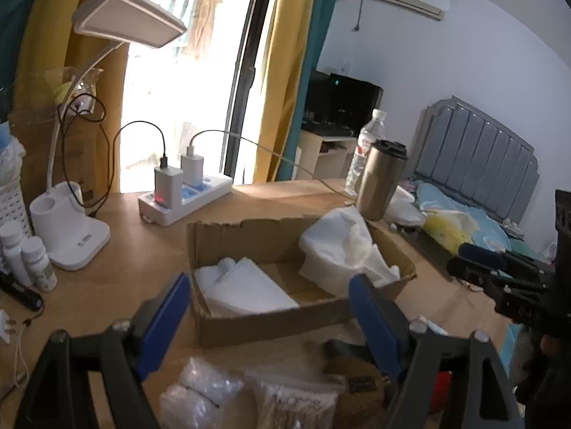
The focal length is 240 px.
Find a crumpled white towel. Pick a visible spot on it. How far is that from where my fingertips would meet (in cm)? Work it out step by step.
Where the fingertips would meet: pixel (266, 277), depth ~ 13.1 cm
Crumpled white towel: pixel (343, 251), depth ~ 29.9 cm
Ahead = object depth - fingertip depth = 29.9 - 13.1 = 16.8 cm
Right of the fingertips ~ 9.7 cm
Down from the fingertips ~ 1.3 cm
Total distance = sqrt(ahead**2 + right**2 + down**2) = sqrt(16.8**2 + 9.7**2 + 1.3**2) = 19.4 cm
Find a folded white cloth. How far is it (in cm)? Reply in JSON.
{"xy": [245, 287], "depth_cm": 25.9}
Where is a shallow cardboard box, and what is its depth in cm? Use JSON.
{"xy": [269, 327], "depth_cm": 20.5}
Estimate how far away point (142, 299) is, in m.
0.236
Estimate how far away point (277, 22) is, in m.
0.791
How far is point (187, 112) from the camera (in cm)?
147.4
